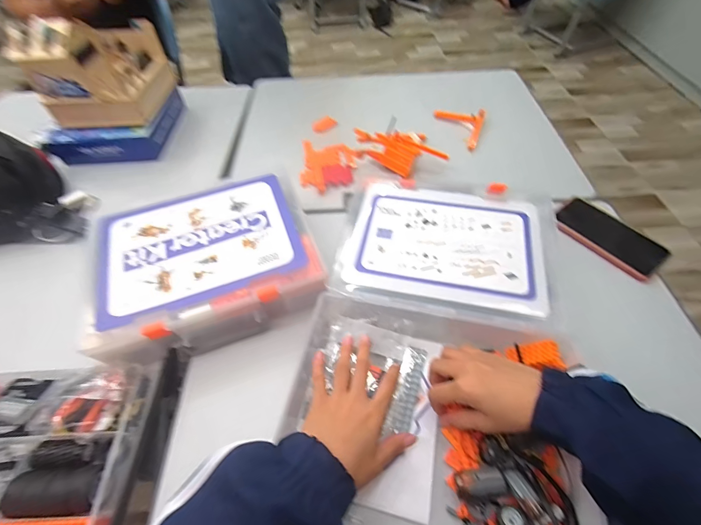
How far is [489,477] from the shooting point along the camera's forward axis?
0.337 m

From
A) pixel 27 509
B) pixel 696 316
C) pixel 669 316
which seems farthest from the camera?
pixel 696 316

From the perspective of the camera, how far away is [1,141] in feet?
1.915

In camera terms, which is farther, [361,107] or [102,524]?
[361,107]

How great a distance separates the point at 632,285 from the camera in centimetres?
49.2

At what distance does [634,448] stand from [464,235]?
295 mm

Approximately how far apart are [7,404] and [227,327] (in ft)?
0.852

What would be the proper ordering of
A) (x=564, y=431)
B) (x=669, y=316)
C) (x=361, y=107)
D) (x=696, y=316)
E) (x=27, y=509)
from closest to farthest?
1. (x=564, y=431)
2. (x=27, y=509)
3. (x=669, y=316)
4. (x=361, y=107)
5. (x=696, y=316)

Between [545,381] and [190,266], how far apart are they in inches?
16.91

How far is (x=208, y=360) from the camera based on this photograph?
44.4 centimetres

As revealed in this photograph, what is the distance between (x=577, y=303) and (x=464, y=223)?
234 mm

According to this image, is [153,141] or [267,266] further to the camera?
[153,141]

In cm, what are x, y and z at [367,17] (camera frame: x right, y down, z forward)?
(11.8, -173.9, 236.6)

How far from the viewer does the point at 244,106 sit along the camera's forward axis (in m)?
0.785

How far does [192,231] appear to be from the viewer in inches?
18.62

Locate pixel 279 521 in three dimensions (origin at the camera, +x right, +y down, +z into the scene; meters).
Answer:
(-0.052, 0.188, 0.241)

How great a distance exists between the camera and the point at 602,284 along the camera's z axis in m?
0.513

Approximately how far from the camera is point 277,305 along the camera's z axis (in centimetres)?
48.2

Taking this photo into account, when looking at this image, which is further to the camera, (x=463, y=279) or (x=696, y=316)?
(x=696, y=316)

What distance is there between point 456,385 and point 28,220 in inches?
27.68

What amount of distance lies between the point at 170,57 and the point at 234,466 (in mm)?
1456

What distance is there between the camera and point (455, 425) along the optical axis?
1.239 feet

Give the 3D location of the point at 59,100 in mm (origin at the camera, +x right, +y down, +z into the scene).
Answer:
(-551, -307, 632)
